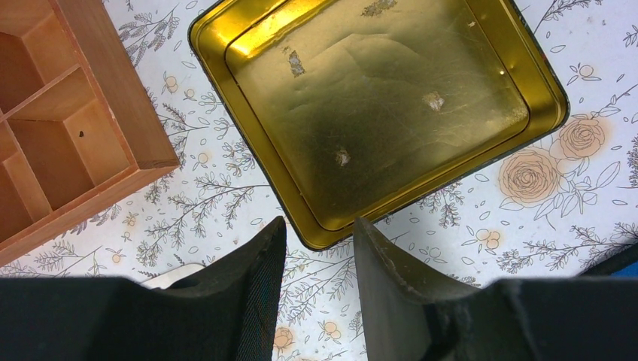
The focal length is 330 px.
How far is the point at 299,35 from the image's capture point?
24.1cm

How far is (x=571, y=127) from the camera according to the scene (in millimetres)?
216

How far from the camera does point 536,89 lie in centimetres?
19.4

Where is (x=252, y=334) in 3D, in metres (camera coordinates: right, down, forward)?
(-0.016, 0.035, 0.076)

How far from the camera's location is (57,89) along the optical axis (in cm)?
24.5

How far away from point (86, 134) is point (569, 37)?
383 mm

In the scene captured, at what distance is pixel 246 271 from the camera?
8.3 centimetres

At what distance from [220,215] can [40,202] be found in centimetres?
18.6

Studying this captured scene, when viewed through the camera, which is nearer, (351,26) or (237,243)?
(351,26)

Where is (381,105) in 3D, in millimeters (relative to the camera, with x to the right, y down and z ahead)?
(43, -57, 235)

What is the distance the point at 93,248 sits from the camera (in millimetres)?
306

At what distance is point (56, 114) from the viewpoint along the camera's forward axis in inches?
10.88

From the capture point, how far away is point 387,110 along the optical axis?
235 millimetres

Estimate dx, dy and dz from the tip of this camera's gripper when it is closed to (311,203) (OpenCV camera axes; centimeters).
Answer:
(-0.7, -0.3, 10.5)

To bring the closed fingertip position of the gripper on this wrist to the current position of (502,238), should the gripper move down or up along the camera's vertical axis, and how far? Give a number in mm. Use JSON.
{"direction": "down", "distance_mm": 21}

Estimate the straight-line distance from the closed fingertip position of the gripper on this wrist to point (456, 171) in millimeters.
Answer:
115

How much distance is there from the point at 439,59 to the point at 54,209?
31.0 centimetres

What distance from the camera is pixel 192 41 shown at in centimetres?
20.7

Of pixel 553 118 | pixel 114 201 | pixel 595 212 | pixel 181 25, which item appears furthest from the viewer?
pixel 114 201

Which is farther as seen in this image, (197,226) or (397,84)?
(197,226)

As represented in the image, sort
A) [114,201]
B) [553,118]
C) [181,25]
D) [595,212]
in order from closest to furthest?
1. [553,118]
2. [595,212]
3. [181,25]
4. [114,201]

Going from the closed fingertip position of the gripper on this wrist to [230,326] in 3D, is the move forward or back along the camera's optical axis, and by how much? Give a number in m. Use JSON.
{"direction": "back", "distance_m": 0.090}

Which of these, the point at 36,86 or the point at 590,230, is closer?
the point at 590,230

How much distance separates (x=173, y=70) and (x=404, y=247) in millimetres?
235

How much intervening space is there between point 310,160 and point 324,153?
0.041ft

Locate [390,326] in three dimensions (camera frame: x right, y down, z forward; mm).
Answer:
(15, 30, 69)

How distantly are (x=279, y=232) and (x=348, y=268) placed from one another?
0.496ft
